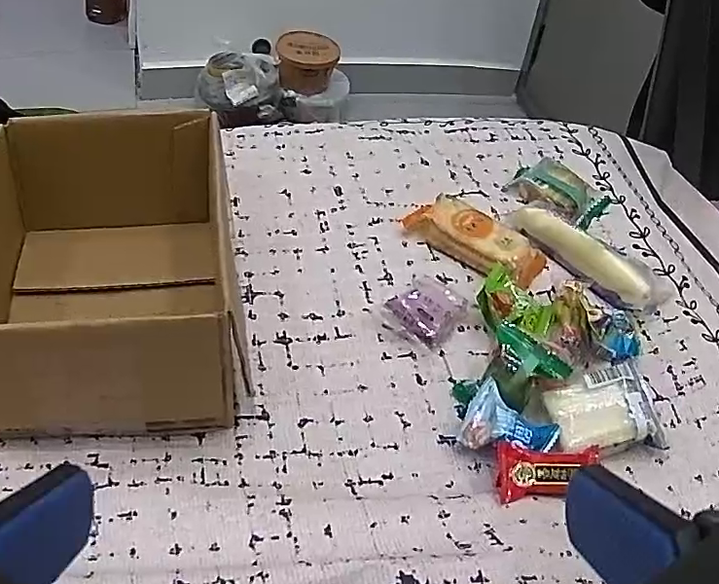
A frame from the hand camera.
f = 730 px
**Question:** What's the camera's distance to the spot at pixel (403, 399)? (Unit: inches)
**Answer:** About 18 in from the camera.

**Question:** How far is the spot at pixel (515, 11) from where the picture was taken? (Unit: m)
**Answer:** Estimated at 1.62 m.

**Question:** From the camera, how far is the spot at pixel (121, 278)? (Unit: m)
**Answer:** About 0.48 m.

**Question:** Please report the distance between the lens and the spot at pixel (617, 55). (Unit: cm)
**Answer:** Somewhere near 137 cm.

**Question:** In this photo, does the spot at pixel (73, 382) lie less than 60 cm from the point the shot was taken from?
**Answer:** yes

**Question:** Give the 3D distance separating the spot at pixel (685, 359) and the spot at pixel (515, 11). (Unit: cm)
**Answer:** I'd say 136 cm.

